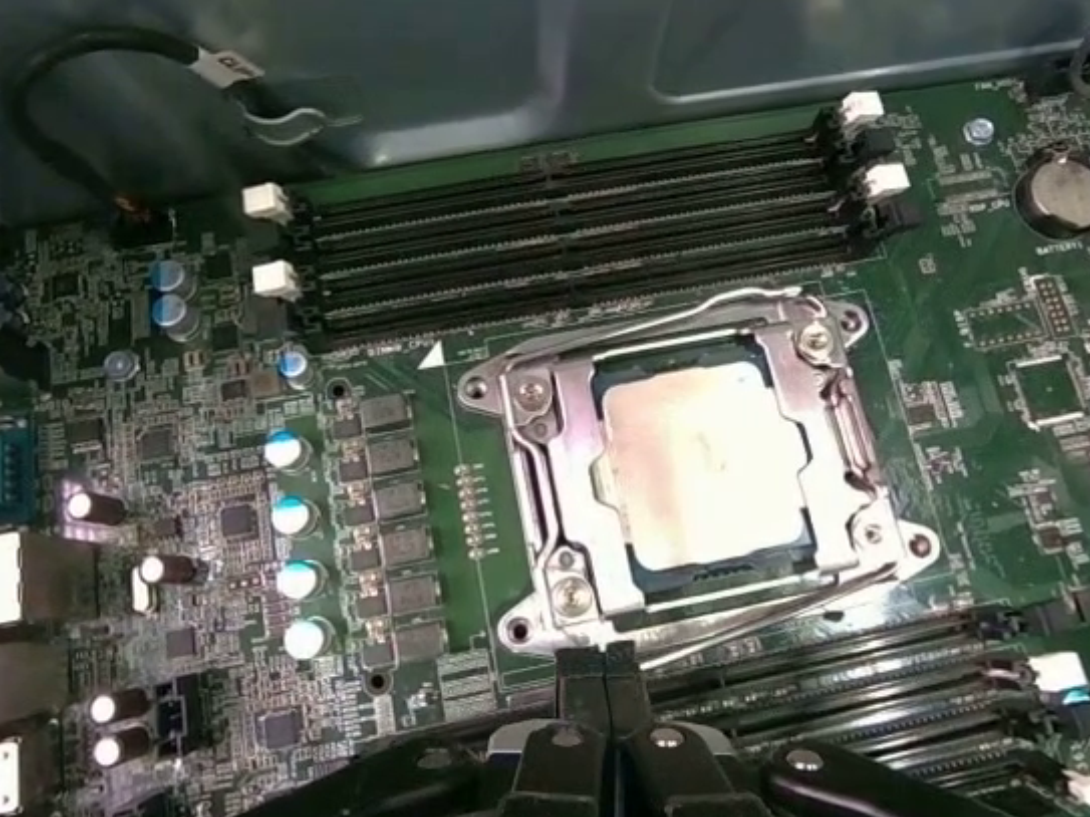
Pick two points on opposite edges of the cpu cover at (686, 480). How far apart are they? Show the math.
True size ≈ 8.3 cm
Edge pixels: (522, 520), (871, 437)
Size in the image = √((871 − 522)² + (520 − 437)²) = 359 px
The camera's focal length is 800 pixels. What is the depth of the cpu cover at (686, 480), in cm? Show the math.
Depth = focal length × true size ÷ size in the image = 800 × 8.3 ÷ 359 = 18.5 cm
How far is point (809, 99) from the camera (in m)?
0.215
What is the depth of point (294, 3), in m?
0.153
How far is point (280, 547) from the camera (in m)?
0.178
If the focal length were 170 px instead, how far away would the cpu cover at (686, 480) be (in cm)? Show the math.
Depth = focal length × true size ÷ size in the image = 170 × 8.3 ÷ 359 = 3.9 cm
